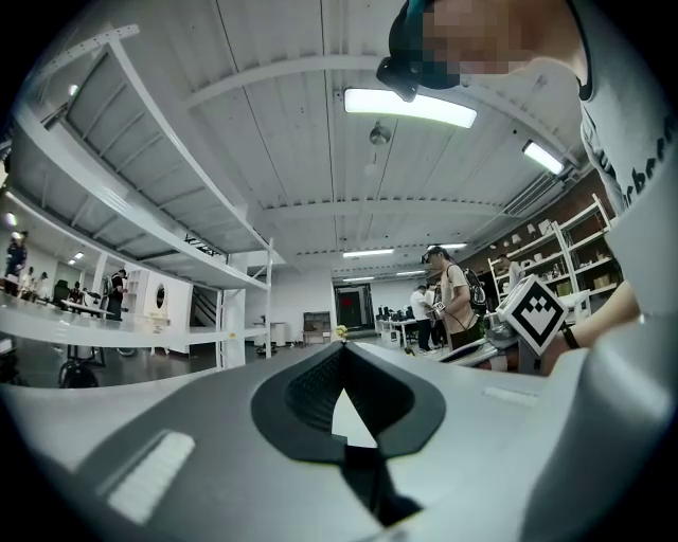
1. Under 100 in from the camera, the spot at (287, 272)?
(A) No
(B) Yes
A
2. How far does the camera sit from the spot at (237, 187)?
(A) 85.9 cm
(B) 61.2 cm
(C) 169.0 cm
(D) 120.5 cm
C
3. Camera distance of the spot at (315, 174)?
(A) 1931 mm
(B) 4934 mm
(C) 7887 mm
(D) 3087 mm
A
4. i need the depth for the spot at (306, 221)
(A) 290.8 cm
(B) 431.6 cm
A
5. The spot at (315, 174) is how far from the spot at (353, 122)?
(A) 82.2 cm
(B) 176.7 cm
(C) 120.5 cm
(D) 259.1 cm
A
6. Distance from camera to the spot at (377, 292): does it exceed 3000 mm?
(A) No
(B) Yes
B
